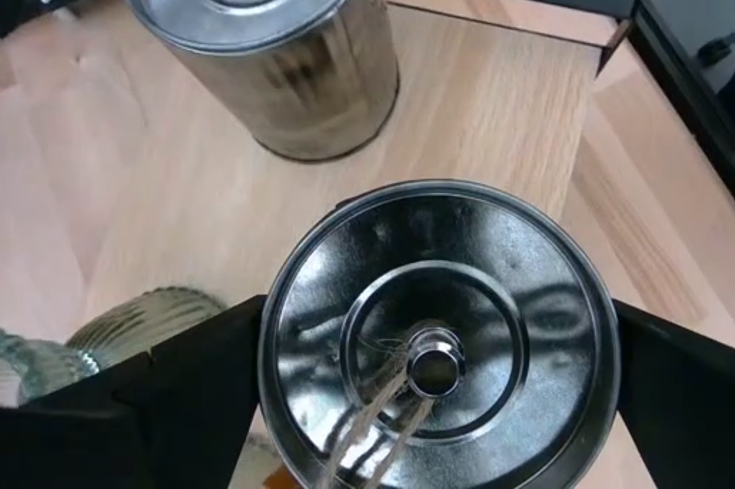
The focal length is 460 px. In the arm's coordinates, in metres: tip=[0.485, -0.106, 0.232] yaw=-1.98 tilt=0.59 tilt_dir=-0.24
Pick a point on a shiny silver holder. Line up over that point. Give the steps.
Shiny silver holder: at (436, 338)
Spot straight below the gripper: (431, 316)
Offset right in the picture ≈ 0.001 m
Offset up in the picture ≈ -0.005 m
Picture right, in the arm's axes = (cos(yaw), sin(yaw)) = (cos(-1.98), sin(-1.98)) = (-0.398, -0.917)
Picture up, in the arm's axes = (-sin(yaw), cos(yaw)) = (0.917, -0.398)
Move = offset right * picture right + offset up * picture up = 0.001 * (-0.398, -0.917) + (-0.005) * (0.917, -0.398) = (-0.005, 0.001) m
Goal = tip + move = (0.485, -0.106) + (-0.005, 0.001) = (0.480, -0.105) m
Distance to move = sqrt((-0.005)^2 + 0.001^2) = 0.005 m
Already lined up (within 0.02 m)? 0.005 < 0.02, so yes
